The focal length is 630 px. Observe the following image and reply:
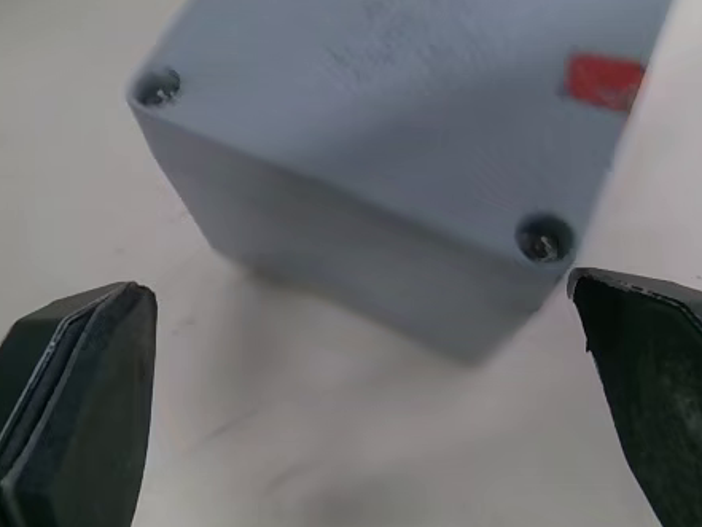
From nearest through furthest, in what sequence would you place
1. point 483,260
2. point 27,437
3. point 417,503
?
point 27,437, point 483,260, point 417,503

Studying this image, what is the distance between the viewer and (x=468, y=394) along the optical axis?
0.430 ft

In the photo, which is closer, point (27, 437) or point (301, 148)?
point (27, 437)

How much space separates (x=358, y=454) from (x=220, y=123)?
0.073 meters

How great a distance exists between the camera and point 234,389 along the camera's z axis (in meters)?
0.135

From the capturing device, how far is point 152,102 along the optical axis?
0.098 meters

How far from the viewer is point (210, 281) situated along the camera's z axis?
0.474 ft

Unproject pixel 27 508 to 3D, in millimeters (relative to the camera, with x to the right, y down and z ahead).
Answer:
(-30, 23, 55)

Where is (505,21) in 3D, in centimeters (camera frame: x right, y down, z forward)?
(2.5, -3.9, 10.2)

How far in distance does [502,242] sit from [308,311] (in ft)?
0.212

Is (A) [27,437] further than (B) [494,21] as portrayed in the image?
No

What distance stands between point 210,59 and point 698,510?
92 mm

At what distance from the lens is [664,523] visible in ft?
0.264

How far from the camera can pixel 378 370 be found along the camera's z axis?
0.136m

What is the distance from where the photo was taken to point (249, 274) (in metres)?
0.145

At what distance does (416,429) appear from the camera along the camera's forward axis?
0.427ft

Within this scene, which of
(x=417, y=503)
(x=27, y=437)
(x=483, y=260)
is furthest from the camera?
(x=417, y=503)

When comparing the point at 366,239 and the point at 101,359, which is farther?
the point at 366,239

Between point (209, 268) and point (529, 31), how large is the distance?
0.279 feet

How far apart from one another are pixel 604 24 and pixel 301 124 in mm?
51

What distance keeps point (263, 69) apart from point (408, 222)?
0.114 feet

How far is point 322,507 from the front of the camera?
12.5 cm

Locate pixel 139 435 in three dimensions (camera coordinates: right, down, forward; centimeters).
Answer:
(-3.0, 2.4, 8.6)
